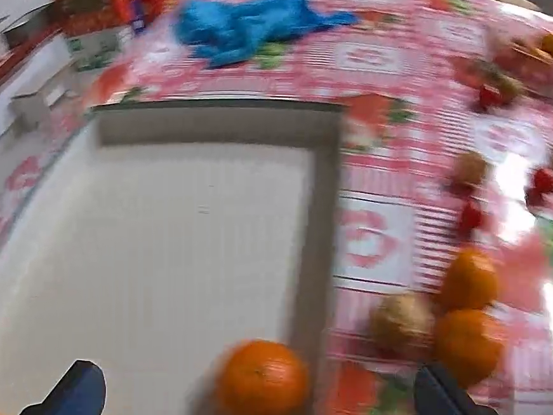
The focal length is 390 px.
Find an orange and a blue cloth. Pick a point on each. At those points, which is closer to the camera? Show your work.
Orange: at (261, 381), depth ≈ 15.0 cm
Blue cloth: at (249, 21), depth ≈ 38.4 cm
Depths: 15.0 < 38.4
Closer: orange
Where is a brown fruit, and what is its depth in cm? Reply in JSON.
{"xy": [402, 323], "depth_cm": 17.0}
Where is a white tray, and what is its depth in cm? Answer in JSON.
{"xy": [152, 232], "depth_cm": 24.5}
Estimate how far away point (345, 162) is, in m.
0.268
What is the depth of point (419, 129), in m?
0.284
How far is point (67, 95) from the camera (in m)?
1.519
